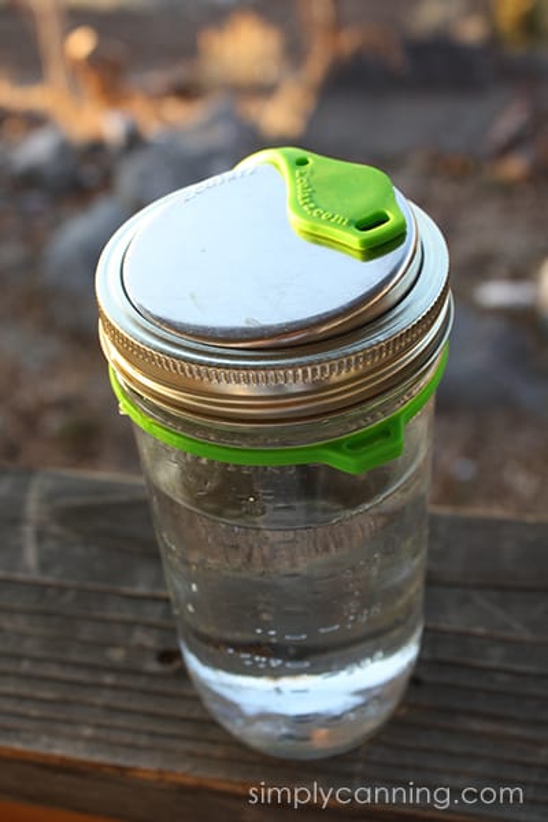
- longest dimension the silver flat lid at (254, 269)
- 0.074 m.
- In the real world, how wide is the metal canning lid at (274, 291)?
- 0.090 m.
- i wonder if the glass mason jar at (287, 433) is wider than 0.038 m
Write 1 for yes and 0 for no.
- 1
